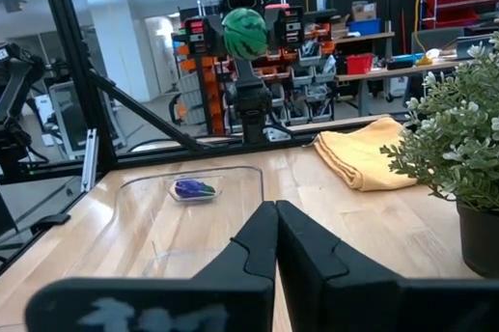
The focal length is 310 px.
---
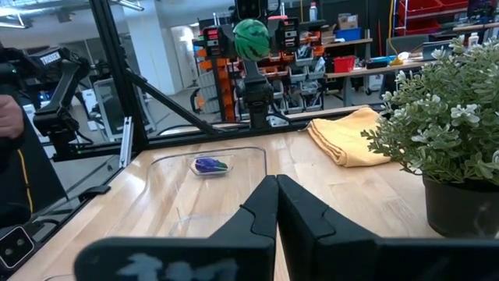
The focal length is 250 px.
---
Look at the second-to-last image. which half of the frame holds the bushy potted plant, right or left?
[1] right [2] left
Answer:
[1] right
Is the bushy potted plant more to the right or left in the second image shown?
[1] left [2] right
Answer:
[2] right
